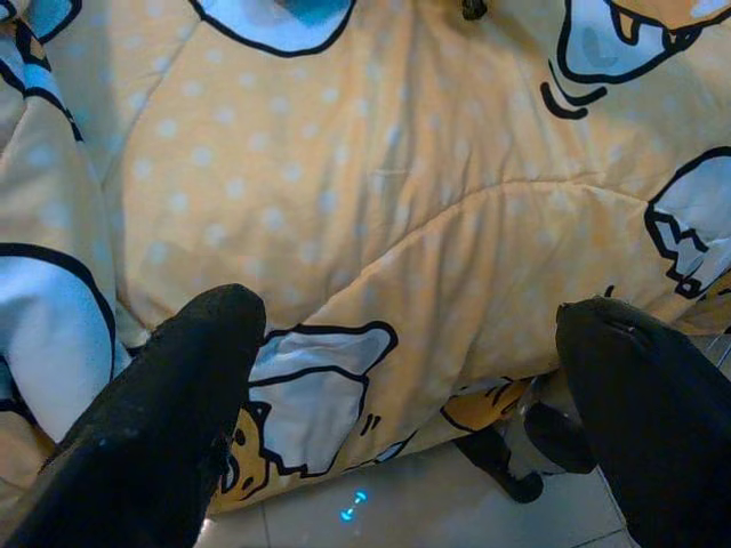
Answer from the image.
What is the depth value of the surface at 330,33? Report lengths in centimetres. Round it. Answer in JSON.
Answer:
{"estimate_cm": 28}
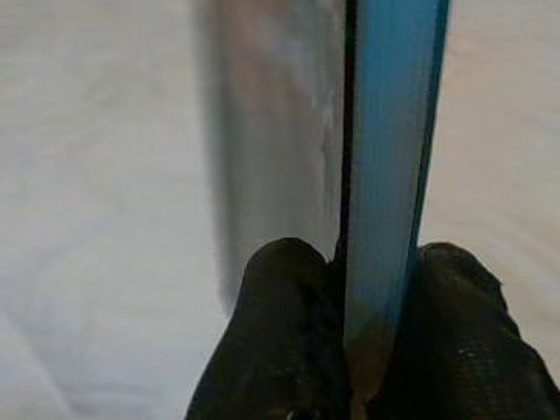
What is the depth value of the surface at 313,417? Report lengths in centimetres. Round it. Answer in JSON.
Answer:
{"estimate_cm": 6}
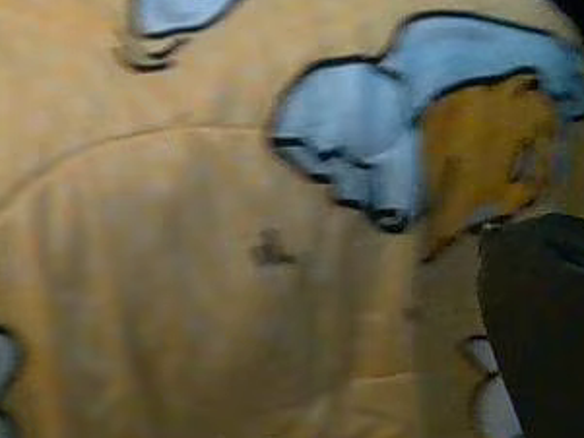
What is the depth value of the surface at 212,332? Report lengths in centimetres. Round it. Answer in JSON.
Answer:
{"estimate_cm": 47}
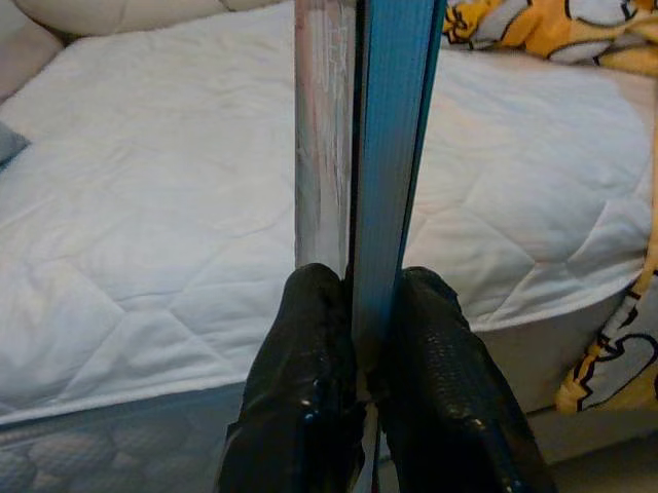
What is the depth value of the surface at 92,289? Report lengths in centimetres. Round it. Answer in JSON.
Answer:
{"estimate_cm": 38}
